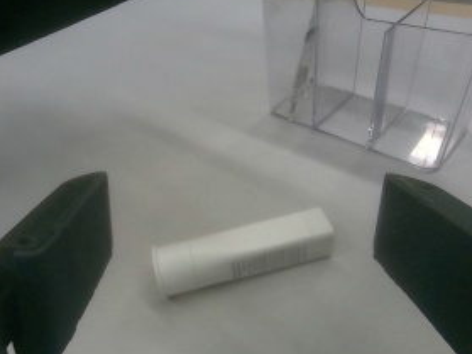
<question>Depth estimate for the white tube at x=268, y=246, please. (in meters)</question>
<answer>Its depth is about 0.176 m.</answer>
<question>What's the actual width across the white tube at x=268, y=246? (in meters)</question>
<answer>Looks like 0.024 m.</answer>
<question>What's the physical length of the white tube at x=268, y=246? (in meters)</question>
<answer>Maybe 0.087 m.</answer>
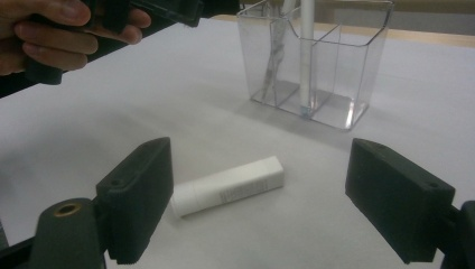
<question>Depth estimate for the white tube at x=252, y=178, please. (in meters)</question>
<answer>Its depth is about 0.187 m.</answer>
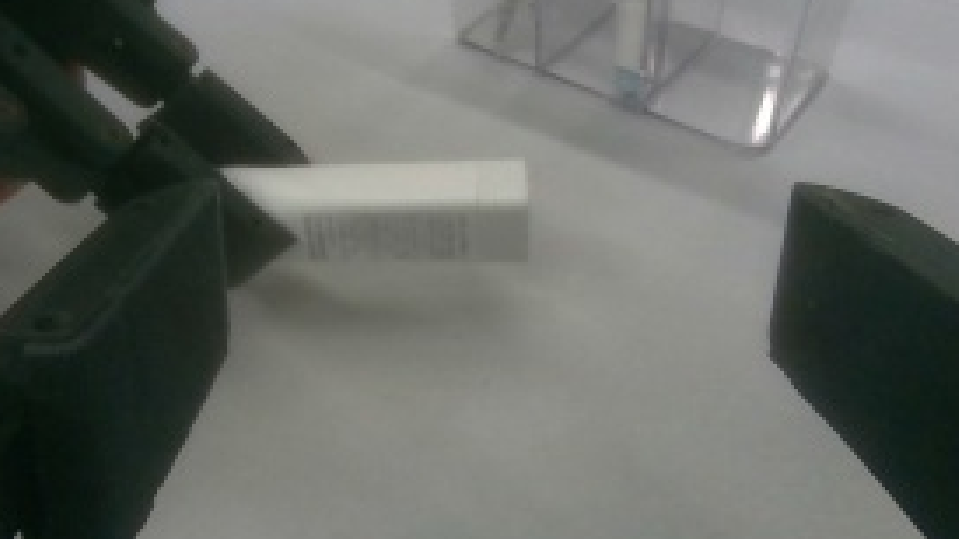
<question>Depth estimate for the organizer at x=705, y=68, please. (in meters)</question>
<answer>Its depth is about 0.232 m.</answer>
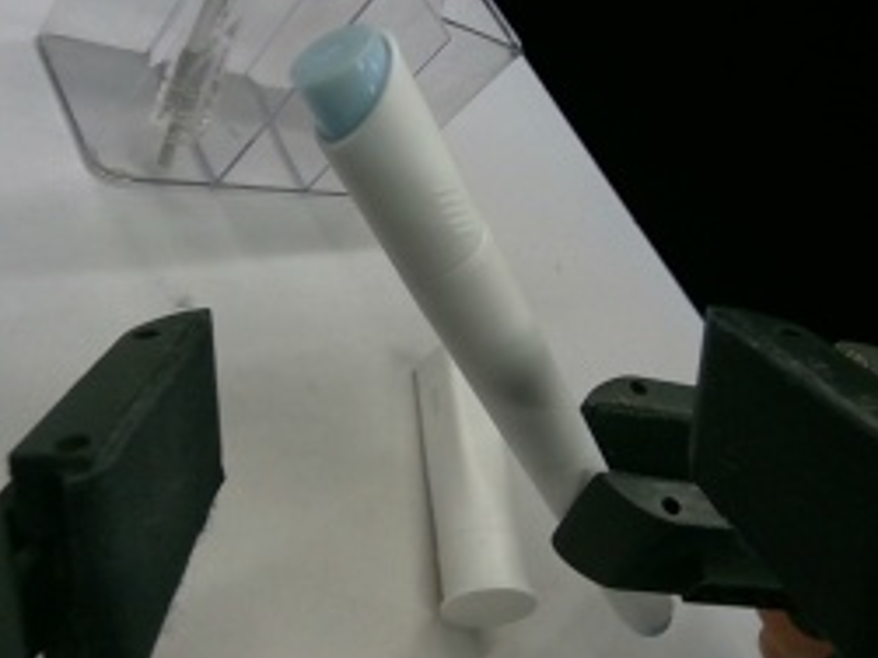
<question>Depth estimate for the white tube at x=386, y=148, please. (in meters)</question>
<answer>Its depth is about 0.082 m.</answer>
